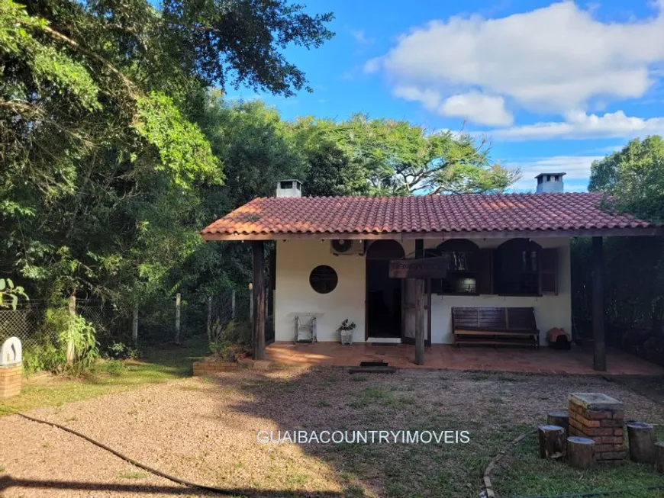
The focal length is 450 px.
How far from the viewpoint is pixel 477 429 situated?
485 cm

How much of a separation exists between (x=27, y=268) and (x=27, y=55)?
4.01 metres

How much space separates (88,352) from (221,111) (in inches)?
467

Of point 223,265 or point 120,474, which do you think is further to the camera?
point 223,265

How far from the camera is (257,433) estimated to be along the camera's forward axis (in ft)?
15.7

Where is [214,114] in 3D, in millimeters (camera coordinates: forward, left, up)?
(15164, 3961, 4541)

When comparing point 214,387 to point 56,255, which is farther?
point 56,255

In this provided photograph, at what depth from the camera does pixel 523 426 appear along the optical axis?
491 centimetres

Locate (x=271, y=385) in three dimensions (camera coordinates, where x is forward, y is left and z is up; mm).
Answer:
(6902, 934, -2102)

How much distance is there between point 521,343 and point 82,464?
8286mm

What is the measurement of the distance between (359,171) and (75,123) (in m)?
14.2

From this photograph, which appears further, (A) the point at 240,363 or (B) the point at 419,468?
(A) the point at 240,363

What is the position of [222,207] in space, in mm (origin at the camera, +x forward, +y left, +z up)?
(14812, 3617, 1361)

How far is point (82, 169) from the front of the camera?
8633mm

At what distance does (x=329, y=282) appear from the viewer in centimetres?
1035

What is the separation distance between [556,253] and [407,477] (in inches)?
291

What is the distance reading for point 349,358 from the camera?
8.54 metres

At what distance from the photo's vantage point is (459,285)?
33.0 feet

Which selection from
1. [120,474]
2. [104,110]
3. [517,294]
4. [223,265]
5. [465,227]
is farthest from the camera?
[223,265]

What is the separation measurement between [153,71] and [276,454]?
5521mm

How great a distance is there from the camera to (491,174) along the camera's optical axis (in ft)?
80.1

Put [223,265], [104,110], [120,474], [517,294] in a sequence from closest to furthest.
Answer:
[120,474]
[104,110]
[517,294]
[223,265]

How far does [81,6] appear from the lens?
19.4ft
